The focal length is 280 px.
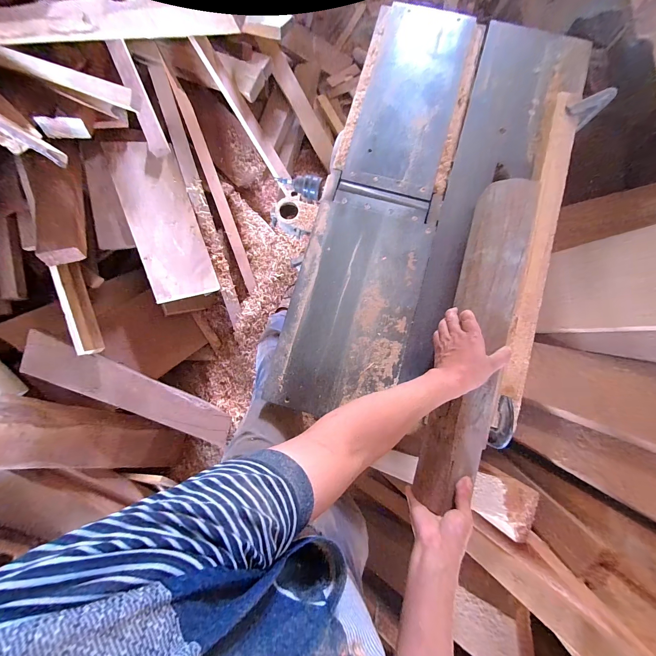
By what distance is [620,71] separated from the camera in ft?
2.663

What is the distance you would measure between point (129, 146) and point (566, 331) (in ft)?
4.544

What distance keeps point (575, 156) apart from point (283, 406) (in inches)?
50.61

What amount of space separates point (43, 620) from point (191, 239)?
1.052m

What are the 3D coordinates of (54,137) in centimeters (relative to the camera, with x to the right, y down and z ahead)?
(-78.2, -54.4, 80.9)

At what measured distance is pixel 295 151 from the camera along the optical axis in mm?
1334

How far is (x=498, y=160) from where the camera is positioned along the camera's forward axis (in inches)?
24.82

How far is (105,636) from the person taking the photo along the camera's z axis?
4.70 inches

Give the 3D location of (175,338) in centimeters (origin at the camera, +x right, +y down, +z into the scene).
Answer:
(-63.6, 4.4, 117.8)

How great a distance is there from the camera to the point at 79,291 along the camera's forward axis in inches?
32.97

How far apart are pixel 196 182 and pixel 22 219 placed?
1.845ft

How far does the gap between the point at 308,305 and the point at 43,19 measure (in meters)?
0.838

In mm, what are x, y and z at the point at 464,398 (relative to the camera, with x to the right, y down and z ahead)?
(234, 122, 486)

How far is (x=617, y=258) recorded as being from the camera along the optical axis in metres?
0.626

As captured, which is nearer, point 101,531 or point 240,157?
point 101,531

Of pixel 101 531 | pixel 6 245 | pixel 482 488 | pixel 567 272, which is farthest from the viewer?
pixel 6 245

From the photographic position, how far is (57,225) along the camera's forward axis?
754 millimetres

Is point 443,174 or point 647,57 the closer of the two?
point 443,174

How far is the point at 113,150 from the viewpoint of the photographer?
902mm

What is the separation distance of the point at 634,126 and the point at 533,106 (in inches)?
18.04

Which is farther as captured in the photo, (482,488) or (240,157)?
(240,157)

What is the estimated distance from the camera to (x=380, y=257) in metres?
0.615

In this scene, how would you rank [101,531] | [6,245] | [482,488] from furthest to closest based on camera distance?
[6,245], [482,488], [101,531]
